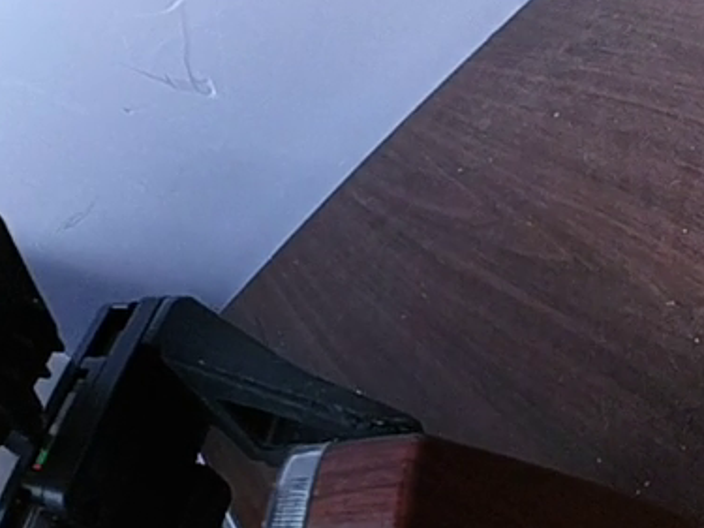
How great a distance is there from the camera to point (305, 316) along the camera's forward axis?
19.43 inches

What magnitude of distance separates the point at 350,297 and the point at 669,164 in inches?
9.68

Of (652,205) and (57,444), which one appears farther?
(652,205)

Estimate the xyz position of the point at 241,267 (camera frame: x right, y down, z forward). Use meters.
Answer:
(-0.112, 0.003, 0.637)

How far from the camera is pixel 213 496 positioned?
0.192 meters

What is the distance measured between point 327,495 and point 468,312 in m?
0.287

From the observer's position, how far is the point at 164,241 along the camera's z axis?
0.592 meters

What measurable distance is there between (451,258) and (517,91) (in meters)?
0.170

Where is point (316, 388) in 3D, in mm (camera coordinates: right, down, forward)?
(-9, 31, 158)

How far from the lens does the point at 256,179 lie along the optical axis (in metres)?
0.609

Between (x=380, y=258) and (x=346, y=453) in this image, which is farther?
(x=380, y=258)

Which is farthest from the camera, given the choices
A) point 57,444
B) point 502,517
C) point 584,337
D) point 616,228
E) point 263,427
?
point 616,228

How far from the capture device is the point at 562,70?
48.9 cm

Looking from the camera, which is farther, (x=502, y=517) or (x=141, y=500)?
(x=141, y=500)

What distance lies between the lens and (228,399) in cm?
16.4

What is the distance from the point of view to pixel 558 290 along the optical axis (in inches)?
14.39

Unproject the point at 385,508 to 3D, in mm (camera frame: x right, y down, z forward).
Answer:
(6, 46, 114)

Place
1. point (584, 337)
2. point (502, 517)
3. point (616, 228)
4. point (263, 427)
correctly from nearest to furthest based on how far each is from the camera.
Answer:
point (502, 517) < point (263, 427) < point (584, 337) < point (616, 228)

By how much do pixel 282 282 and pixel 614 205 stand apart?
0.921ft

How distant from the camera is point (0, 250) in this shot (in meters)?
0.115

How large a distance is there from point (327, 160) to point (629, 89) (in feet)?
1.007

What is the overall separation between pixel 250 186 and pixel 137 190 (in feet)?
0.360

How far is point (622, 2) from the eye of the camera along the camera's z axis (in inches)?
19.62
